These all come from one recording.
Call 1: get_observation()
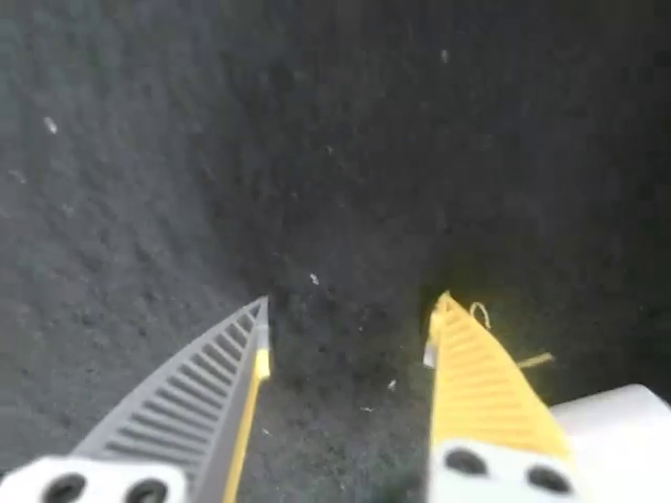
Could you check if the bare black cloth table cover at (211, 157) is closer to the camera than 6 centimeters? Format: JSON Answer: {"value": false}
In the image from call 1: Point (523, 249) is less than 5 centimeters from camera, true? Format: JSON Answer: {"value": false}
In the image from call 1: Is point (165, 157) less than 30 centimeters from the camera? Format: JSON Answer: {"value": true}
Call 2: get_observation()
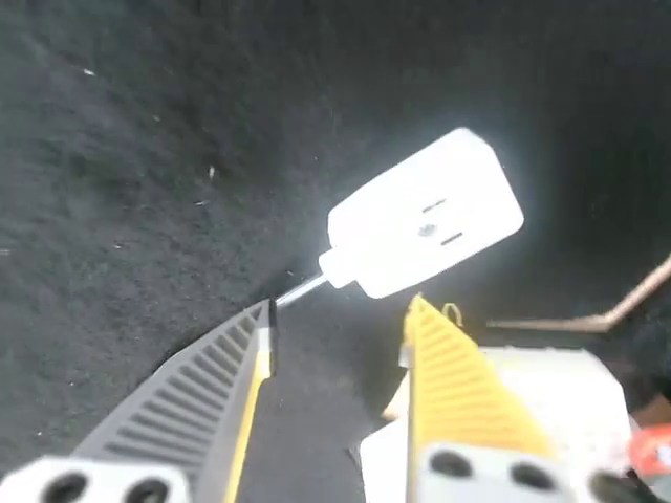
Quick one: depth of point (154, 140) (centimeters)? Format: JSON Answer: {"value_cm": 14.4}
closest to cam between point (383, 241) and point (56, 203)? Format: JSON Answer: {"value": "point (383, 241)"}
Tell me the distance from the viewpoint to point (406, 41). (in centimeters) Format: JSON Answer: {"value_cm": 13.3}
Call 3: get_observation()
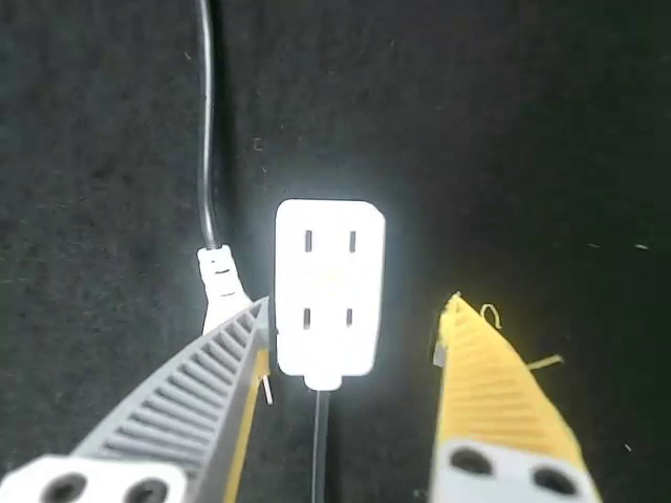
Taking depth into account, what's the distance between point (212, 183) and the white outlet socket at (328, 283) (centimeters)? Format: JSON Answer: {"value_cm": 4.7}
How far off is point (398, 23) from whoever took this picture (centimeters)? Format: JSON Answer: {"value_cm": 13.0}
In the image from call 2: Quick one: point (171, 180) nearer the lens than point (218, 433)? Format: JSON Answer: {"value": false}
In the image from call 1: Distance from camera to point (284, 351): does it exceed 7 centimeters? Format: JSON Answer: {"value": true}
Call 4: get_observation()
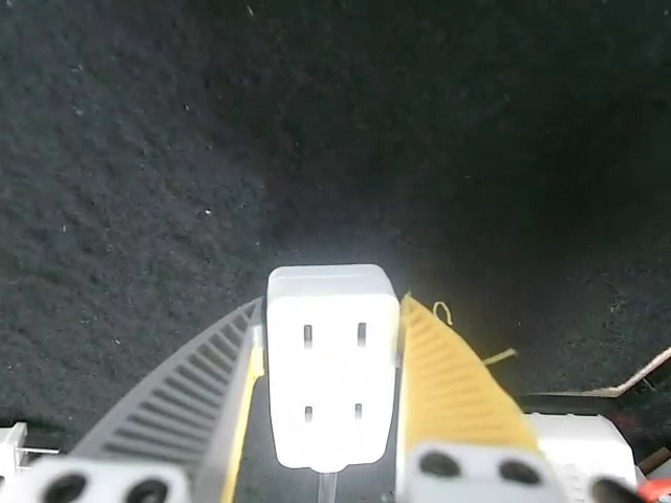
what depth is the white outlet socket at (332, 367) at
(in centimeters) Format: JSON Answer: {"value_cm": 12.8}
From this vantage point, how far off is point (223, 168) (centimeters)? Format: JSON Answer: {"value_cm": 15.5}
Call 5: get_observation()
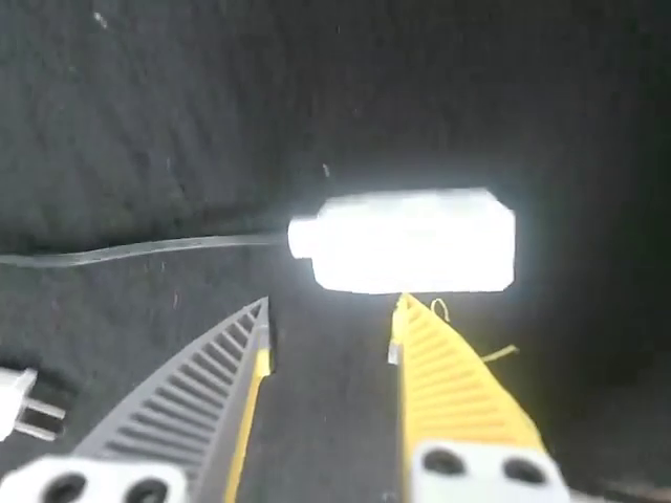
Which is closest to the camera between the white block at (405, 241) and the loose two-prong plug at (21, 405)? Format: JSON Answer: {"value": "white block"}
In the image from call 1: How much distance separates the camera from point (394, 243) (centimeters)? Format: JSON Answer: {"value_cm": 12.1}
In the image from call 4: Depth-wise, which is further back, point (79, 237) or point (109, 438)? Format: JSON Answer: {"value": "point (79, 237)"}
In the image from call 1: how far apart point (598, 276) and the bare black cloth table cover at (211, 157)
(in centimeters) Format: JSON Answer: {"value_cm": 10.1}
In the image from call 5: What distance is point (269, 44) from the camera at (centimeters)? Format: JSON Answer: {"value_cm": 13.1}
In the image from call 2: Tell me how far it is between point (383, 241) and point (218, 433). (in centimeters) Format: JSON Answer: {"value_cm": 6.5}
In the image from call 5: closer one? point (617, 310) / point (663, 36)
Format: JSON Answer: {"value": "point (663, 36)"}
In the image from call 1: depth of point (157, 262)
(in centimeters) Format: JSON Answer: {"value_cm": 12.5}
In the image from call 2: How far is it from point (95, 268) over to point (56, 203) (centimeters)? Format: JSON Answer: {"value_cm": 2.4}
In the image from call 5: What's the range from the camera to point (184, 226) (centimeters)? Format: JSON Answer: {"value_cm": 14.9}
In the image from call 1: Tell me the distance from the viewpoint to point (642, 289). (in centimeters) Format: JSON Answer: {"value_cm": 12.2}
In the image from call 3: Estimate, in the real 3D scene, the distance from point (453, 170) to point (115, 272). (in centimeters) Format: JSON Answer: {"value_cm": 10.4}
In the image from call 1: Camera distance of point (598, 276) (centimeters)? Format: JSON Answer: {"value_cm": 12.1}
